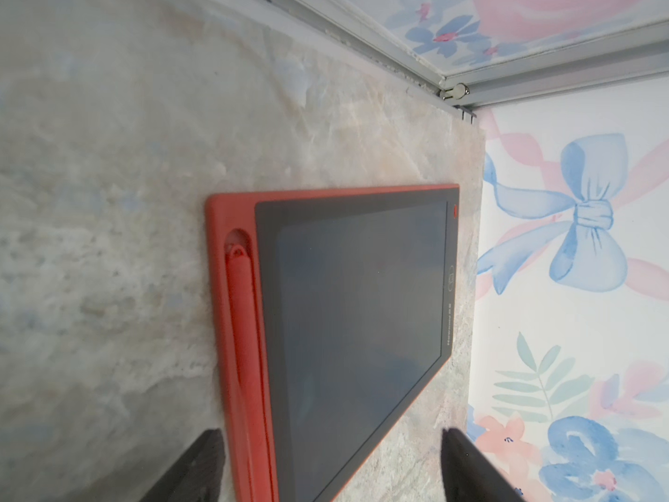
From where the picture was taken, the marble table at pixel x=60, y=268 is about 70 mm away.
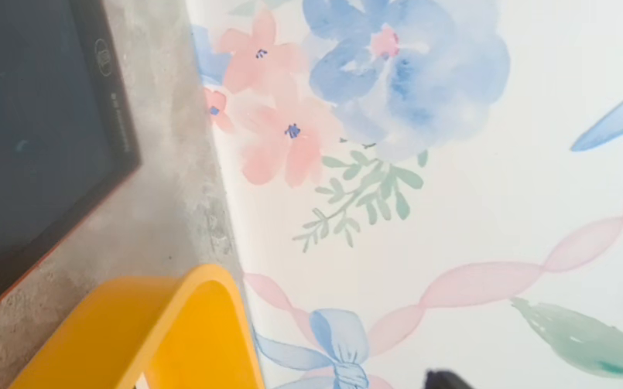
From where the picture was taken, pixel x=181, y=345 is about 308 mm away.
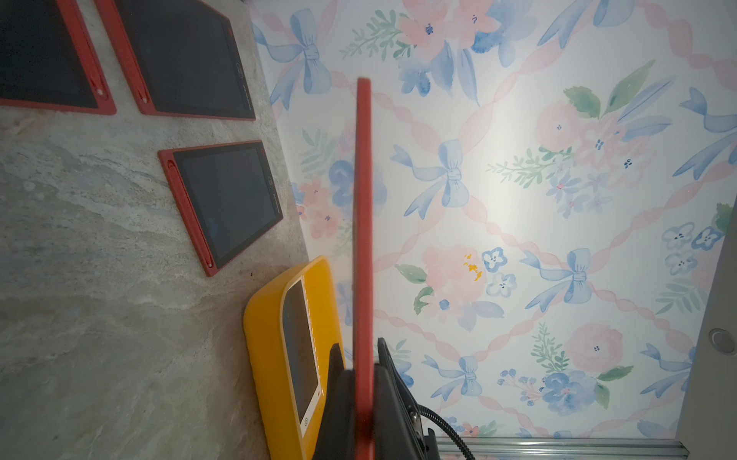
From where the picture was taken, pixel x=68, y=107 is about 201 mm away.
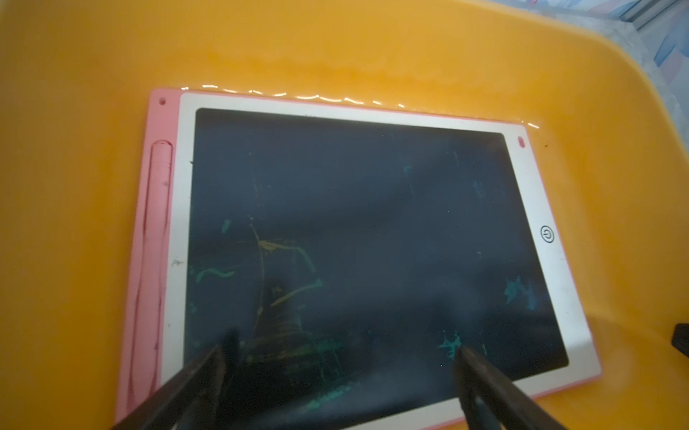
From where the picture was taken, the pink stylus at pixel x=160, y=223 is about 120 mm away.
